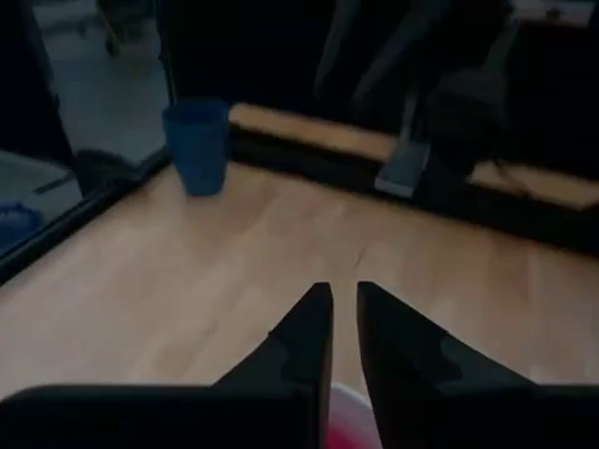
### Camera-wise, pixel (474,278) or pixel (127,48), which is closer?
pixel (474,278)

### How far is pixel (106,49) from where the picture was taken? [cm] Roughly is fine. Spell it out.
three hundred twenty-nine centimetres

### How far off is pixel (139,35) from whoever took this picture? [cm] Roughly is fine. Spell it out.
three hundred forty centimetres

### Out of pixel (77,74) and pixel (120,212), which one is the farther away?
pixel (77,74)

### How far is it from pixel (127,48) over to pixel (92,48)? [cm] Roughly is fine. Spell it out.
twenty-seven centimetres

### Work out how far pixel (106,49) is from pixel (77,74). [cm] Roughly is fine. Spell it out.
fifty-nine centimetres

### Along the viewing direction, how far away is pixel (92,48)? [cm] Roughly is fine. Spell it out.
three hundred twenty-nine centimetres

